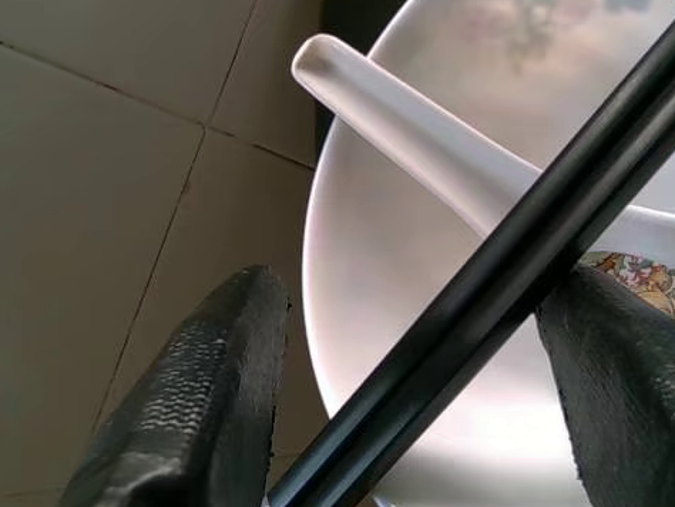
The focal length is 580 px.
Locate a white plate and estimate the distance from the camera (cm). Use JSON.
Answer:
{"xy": [360, 252], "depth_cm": 16.1}

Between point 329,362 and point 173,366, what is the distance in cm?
7.4

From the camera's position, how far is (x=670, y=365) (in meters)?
0.065

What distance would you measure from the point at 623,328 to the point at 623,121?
3.6cm

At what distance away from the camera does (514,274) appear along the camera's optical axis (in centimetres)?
9.2

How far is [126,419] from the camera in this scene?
2.48 inches

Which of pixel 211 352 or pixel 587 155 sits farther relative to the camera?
pixel 587 155

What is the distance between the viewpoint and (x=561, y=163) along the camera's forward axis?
0.093m

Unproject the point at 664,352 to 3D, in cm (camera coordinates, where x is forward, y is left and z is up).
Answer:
(6.7, -3.9, -1.2)

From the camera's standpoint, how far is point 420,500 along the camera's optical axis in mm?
127

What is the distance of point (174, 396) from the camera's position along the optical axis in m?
0.064

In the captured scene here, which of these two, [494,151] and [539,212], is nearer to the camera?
[539,212]

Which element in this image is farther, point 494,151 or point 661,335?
point 494,151

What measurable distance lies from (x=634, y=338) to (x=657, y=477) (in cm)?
1.7

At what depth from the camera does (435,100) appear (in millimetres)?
159

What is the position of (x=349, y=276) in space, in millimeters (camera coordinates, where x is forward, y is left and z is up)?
(158, -3, -6)

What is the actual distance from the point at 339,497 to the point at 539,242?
5.8 cm

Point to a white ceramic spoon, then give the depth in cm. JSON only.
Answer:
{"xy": [406, 124], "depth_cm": 14.4}

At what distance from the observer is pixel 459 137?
137 millimetres
